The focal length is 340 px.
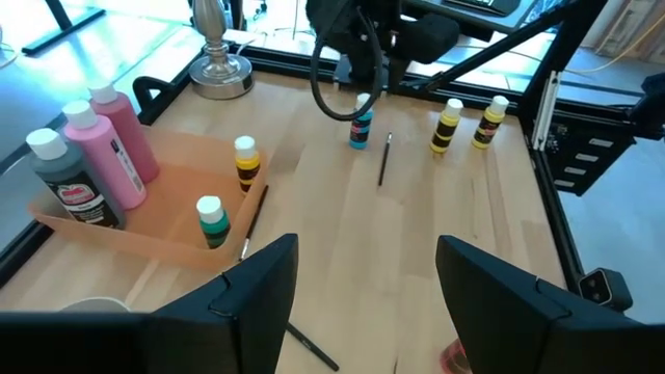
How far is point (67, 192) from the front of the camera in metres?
0.378

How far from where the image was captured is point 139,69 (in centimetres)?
219.8

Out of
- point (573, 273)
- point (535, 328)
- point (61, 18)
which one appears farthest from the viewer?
point (61, 18)

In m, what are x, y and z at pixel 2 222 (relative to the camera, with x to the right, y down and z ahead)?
(-1.378, 0.134, 1.380)

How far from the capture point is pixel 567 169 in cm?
78.8

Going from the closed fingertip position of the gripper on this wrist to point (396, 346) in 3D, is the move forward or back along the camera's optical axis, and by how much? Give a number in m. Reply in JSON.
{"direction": "forward", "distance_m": 0.287}

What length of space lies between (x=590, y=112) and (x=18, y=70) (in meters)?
2.939

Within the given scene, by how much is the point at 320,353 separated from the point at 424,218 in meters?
0.255

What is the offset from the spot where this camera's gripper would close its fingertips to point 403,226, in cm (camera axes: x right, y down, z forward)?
(9.3, 3.7, 40.2)

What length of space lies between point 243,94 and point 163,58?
1.987 metres

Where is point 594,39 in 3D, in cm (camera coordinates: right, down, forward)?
(227.8, -132.2, 292.2)

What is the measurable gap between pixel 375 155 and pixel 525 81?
1.495ft

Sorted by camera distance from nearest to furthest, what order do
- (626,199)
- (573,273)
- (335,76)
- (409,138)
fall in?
(573,273), (409,138), (335,76), (626,199)

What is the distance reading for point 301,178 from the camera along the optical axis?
1.846 feet

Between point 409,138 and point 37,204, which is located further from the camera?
point 409,138

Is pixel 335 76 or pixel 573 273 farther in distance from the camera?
pixel 335 76

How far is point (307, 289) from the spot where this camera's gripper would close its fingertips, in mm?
346

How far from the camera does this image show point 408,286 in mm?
448

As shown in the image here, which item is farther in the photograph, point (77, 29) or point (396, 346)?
point (77, 29)

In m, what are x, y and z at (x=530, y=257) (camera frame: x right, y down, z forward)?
(0.288, 0.099, 0.494)

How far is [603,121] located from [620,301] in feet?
1.572

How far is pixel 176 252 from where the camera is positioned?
40.7 cm

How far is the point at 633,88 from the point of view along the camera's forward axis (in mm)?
2574

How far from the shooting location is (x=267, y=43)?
826mm

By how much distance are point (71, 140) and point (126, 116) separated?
0.262ft

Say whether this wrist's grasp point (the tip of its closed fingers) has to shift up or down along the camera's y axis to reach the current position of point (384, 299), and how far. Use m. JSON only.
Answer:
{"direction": "down", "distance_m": 0.122}

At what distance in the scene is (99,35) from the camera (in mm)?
2449
